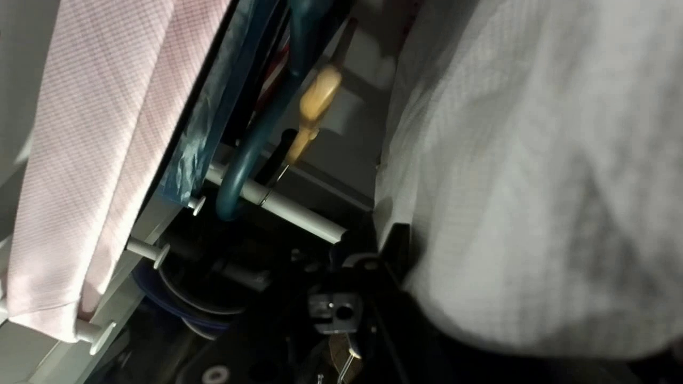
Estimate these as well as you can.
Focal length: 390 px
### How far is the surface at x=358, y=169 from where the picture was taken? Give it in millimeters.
About 709 mm.

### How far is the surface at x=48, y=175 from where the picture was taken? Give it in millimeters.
About 139 mm.

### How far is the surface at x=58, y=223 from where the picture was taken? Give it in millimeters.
About 151 mm.

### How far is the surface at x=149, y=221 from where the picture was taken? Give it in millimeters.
About 372 mm.

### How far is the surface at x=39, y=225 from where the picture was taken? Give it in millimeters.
About 151 mm.

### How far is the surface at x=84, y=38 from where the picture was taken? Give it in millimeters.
About 117 mm.

